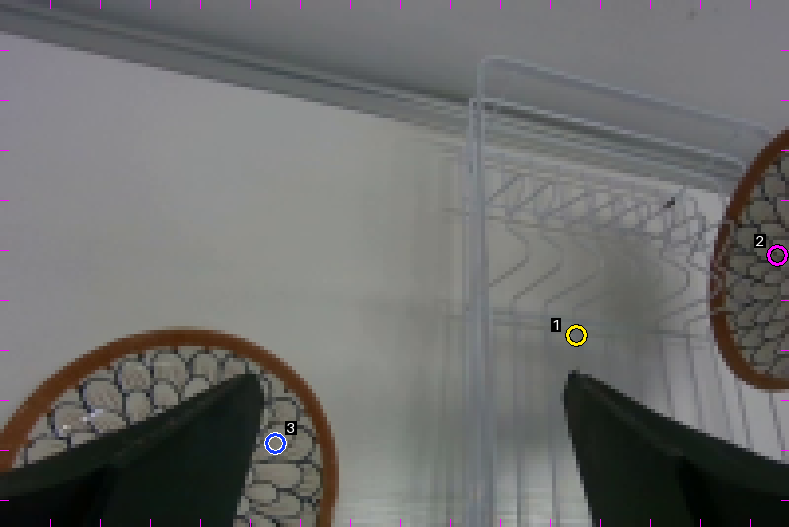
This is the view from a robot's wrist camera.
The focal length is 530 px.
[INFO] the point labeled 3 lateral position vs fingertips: left by 4.1 in
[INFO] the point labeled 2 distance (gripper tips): 14.5 in
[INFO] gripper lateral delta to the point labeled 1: right by 5.6 in
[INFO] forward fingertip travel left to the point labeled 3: 3.6 in
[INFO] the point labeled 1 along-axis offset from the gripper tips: 8.8 in
